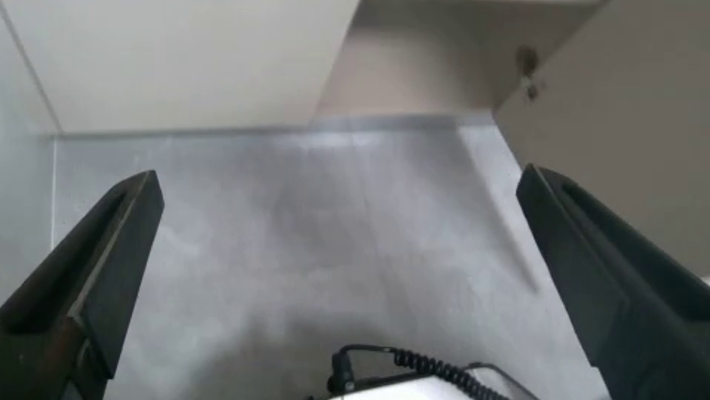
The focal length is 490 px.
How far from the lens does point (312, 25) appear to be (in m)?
0.617

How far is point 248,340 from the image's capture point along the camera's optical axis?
78.7cm

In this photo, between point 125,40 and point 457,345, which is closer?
point 125,40

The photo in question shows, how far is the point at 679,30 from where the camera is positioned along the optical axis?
2.124 feet

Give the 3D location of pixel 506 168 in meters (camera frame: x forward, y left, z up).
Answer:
(1.076, -0.321, 0.068)

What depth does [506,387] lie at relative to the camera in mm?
622

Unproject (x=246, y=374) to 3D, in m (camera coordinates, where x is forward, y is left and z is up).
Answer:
(0.765, 0.176, -0.283)

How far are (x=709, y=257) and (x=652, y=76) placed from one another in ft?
0.823

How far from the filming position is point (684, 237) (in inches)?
27.59

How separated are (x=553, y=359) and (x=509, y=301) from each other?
0.131m

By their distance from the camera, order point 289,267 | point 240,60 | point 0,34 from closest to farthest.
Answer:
point 0,34, point 240,60, point 289,267

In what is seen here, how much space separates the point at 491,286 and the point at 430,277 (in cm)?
12.8

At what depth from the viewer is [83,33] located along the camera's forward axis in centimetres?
53.5

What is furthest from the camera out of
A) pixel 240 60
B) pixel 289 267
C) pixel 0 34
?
pixel 289 267

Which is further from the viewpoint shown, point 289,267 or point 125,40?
point 289,267

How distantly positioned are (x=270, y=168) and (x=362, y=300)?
11.79 inches

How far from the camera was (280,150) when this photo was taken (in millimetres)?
932

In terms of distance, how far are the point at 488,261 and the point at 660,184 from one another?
0.346m

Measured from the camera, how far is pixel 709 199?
66.3 cm

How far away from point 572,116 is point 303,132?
0.476 m

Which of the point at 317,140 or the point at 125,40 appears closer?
the point at 125,40

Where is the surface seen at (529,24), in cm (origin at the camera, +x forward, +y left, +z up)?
(86.4, -29.7, 30.2)

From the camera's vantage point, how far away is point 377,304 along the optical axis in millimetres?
879
